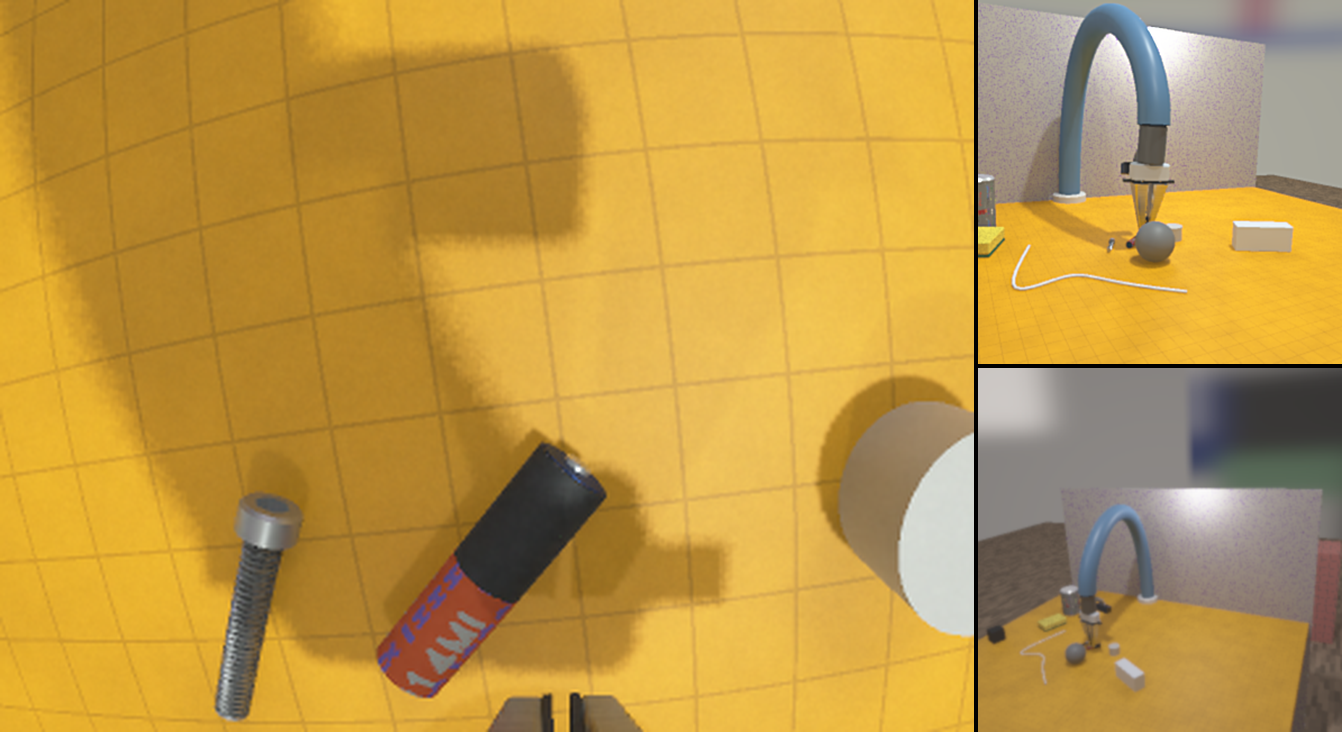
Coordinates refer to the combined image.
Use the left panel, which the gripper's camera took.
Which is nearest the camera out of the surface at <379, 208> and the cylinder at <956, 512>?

That would be the cylinder at <956, 512>.

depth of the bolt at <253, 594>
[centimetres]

Its depth is about 12.2 cm.

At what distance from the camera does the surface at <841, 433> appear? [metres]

Its depth is about 0.117 m.

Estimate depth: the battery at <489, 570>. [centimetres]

It's 11.2 cm away.

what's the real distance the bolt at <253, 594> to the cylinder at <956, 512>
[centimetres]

The distance is about 12.2 cm.

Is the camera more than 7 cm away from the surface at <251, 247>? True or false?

True

